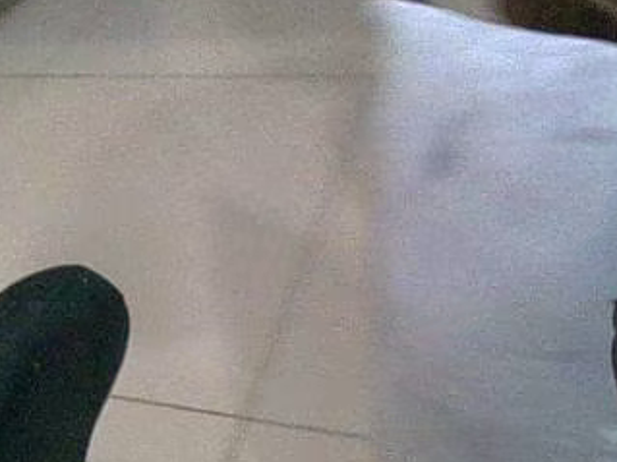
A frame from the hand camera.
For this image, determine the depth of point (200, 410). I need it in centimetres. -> about 73.3 centimetres
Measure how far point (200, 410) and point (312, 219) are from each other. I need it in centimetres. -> about 25.6 centimetres
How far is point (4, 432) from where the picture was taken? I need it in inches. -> about 2.7 inches
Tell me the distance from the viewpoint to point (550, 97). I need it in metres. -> about 0.331 metres
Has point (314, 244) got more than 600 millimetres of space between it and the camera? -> yes
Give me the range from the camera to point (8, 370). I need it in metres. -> about 0.070 metres
